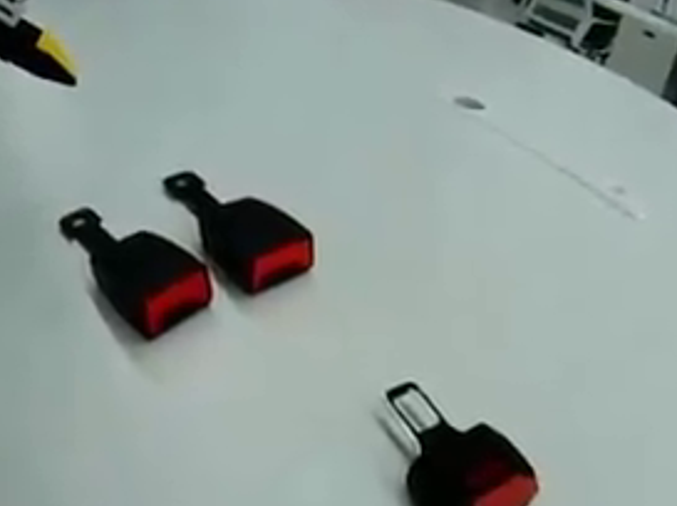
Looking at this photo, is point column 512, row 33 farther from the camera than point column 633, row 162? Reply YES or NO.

YES

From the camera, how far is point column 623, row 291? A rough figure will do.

About 0.41 meters

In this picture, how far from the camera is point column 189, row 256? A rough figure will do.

About 0.31 meters

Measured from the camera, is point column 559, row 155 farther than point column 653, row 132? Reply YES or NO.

NO

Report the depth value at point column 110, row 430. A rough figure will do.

About 0.25 meters

